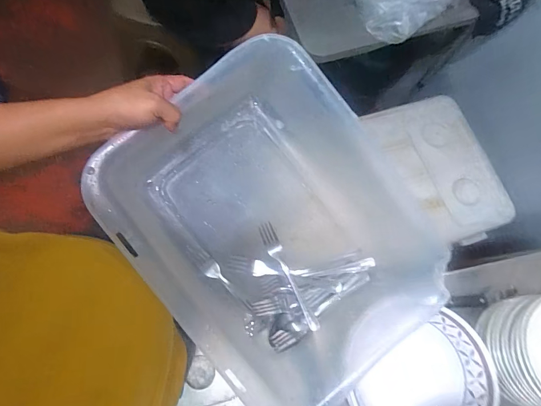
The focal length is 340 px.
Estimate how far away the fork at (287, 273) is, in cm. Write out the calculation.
Edges: (263, 225), (313, 331)
Real span ≈ 18.3 cm
Span in pixels = √((313 - 263)² + (331 - 225)²) = 117 px
Distance from the camera = focal length · real span / span in pixels = 340 · 18.3 / 117 = 53.2 cm
